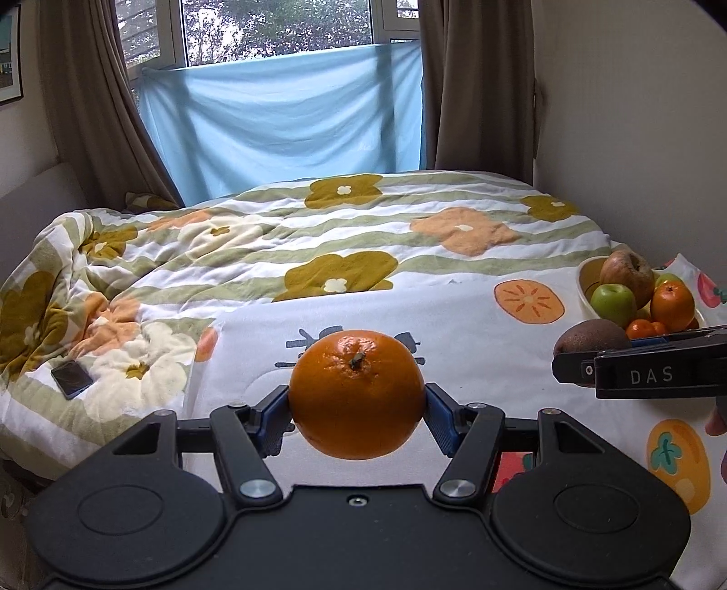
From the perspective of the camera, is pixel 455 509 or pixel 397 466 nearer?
pixel 455 509

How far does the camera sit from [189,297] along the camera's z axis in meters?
0.756

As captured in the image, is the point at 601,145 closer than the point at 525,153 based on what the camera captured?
Yes

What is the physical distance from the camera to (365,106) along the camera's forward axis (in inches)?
52.99

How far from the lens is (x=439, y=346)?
306 millimetres

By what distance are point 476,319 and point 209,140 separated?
151.0cm

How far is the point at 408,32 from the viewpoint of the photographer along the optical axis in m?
1.127

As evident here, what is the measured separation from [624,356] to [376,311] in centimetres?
26.3

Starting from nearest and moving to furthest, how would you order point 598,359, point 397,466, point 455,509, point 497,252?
1. point 455,509
2. point 598,359
3. point 397,466
4. point 497,252

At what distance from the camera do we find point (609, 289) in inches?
10.62

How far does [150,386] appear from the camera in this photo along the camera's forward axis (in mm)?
516

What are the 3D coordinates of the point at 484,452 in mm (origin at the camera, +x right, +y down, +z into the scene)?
(31, 34, 75)

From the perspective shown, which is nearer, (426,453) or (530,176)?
(426,453)

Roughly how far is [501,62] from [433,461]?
63.00 inches

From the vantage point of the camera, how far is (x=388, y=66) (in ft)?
4.038

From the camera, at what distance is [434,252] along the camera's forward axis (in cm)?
78.7

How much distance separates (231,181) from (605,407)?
1.636 m

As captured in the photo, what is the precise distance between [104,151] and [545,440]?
1.796 meters

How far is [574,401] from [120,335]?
85.0 centimetres

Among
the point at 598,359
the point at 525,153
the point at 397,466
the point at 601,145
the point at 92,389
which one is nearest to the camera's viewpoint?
the point at 598,359

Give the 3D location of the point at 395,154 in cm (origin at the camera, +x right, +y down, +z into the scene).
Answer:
(18.2, -78.0, 150.8)

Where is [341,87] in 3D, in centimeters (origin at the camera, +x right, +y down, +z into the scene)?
(-7.6, -101.8, 127.1)

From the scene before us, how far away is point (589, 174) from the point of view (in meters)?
0.995
